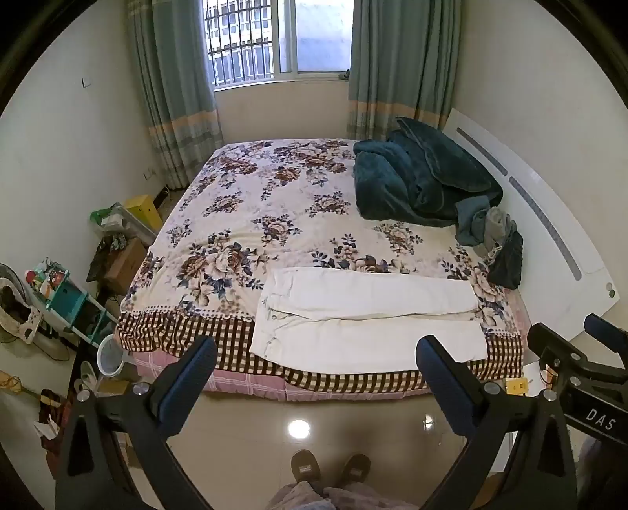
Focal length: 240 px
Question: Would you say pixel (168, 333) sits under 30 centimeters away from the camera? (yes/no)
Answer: no

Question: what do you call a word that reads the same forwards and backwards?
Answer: It's called a palindrome.

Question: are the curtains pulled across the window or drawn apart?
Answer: They're drawn apart, one on each side of the window.

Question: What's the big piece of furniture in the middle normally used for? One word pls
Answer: Sleeping

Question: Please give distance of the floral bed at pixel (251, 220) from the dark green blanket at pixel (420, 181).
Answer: 81.7 centimeters

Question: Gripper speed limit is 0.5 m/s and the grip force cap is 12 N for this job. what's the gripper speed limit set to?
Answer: The gripper speed limit is 0.5 m/s.

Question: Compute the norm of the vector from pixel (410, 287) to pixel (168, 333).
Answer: 90.4 centimeters

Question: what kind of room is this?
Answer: a small bedroom

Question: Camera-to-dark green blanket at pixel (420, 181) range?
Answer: 100.5 centimeters

